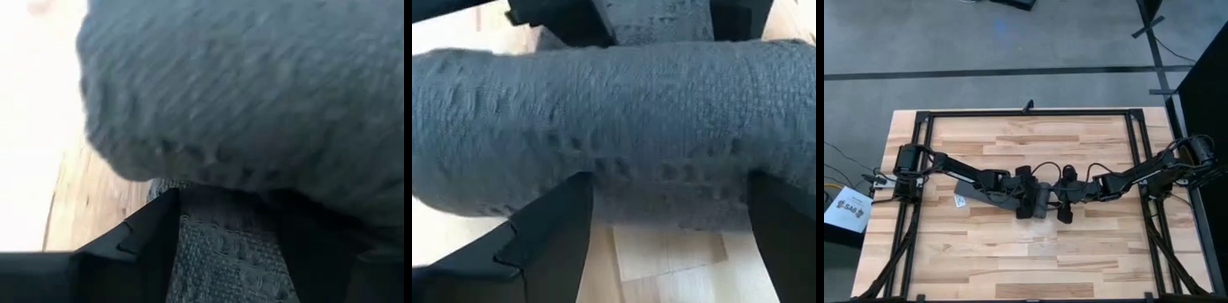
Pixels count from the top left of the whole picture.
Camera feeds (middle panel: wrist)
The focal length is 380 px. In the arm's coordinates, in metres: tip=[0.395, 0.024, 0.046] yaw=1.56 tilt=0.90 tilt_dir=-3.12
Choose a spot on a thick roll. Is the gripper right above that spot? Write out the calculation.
Thick roll: pixel (617, 142)
Spot straight below the gripper: (677, 189)
Gap right in the picture ≈ -0.016 m
Gap up in the picture ≈ 0.009 m
Picture right, in the arm's axes = (cos(yaw), sin(yaw)) = (cos(1.56), sin(1.56)) = (0.011, 1.000)
Picture up, in the arm's axes = (-sin(yaw), cos(yaw)) = (-1.000, 0.011)
Move = gap right × picture right + gap up × picture up = -0.016 × (0.011, 1.000) + 0.009 × (-1.000, 0.011) = (-0.009, -0.016) m
Goal = tip + move = (0.395, 0.024) + (-0.009, -0.016) = (0.386, 0.008) m
Distance to move = √((-0.009)² + (-0.016)²) = 0.018 m
Lined up (within 0.02 m)? 0.018 < 0.02, so yes
